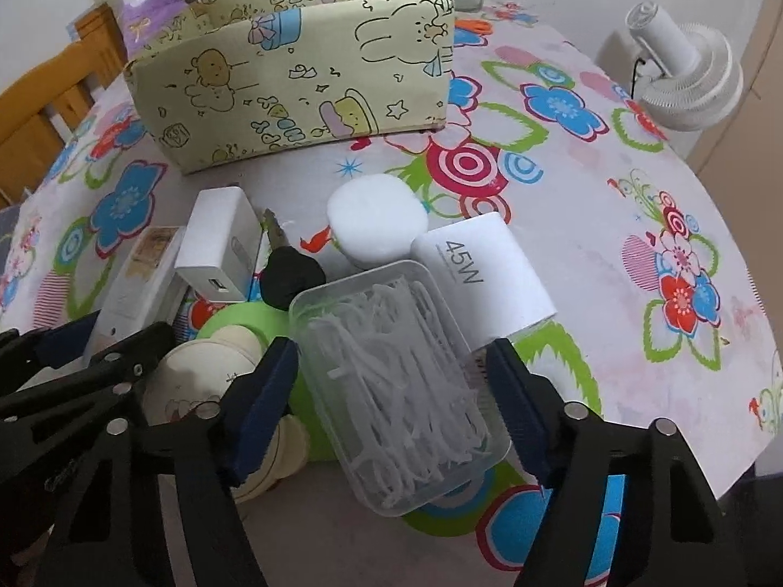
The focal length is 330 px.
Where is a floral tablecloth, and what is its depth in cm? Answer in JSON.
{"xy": [610, 223], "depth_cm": 17.6}
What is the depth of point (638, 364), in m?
0.132
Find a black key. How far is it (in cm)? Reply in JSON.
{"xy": [291, 272], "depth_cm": 15.2}
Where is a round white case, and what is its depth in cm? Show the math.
Position in the image: (375, 217)
Edge pixels: (331, 232), (422, 205)
Size in pixels = √((422 - 331)² + (232 - 205)²) = 95 px
True size ≈ 4.6 cm
Distance = focal length × true size / size in pixels = 330 × 4.6 / 95 = 16.0 cm
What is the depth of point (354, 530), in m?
0.102
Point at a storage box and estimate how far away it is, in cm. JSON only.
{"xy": [296, 87], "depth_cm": 16.9}
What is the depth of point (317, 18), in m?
0.134
